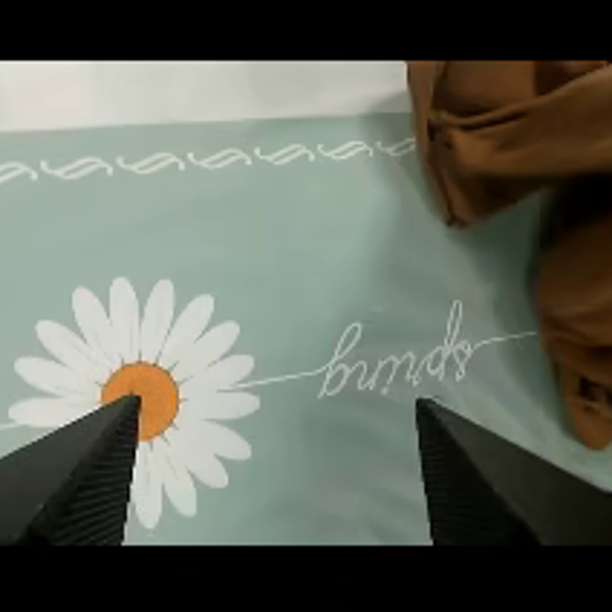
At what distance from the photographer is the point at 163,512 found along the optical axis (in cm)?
33.3

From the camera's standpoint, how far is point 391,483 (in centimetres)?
37.8

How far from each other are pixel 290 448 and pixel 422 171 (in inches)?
6.57

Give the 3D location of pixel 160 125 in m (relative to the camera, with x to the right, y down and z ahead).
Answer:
(-0.070, -0.087, 0.332)

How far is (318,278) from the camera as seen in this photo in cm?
36.3

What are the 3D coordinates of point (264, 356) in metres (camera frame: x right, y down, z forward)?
(-0.021, 0.026, 0.352)

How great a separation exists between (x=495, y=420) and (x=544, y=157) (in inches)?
6.10

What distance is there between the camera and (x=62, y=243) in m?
0.316

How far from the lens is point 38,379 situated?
313mm

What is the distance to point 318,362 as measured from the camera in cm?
36.3

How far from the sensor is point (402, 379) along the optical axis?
1.249 feet

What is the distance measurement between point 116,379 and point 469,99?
221 millimetres

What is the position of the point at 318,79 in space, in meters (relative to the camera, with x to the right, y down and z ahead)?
(0.007, -0.118, 0.362)

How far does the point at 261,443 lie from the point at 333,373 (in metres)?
0.052

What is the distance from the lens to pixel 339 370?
1.204 feet

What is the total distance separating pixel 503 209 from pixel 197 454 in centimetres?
20.8

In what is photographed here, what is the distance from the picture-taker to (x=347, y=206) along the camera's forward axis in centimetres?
36.9

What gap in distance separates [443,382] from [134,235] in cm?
18.6
